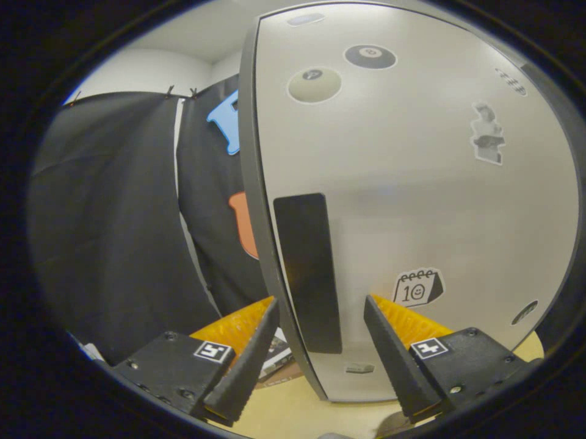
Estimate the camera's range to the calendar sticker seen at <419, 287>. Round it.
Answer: Approx. 13 cm
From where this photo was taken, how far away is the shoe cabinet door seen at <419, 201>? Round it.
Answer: Approx. 12 cm
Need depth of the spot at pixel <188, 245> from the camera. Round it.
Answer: Approx. 105 cm
